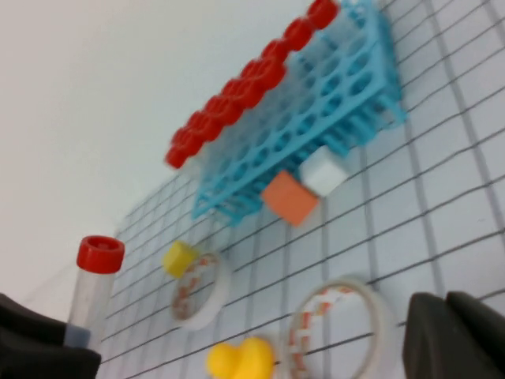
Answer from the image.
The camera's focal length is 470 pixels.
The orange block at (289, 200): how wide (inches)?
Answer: 1.7 inches
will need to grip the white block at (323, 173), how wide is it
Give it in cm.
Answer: 3.7 centimeters
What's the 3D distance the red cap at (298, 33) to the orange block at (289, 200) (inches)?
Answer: 5.8 inches
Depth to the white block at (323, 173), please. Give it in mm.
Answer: 409 millimeters
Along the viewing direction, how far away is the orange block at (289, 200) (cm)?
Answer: 42.2 centimeters
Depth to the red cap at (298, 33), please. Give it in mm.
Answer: 421 millimeters
